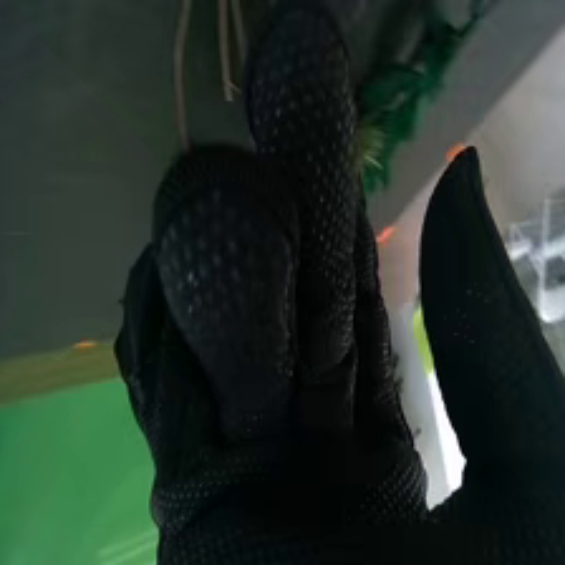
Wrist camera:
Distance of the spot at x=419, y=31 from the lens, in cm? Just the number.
14.1

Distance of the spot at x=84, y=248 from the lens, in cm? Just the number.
19.3

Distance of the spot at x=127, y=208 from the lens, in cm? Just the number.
17.5

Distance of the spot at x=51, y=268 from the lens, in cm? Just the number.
19.8

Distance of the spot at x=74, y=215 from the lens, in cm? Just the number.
16.8

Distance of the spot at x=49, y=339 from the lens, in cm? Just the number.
26.8

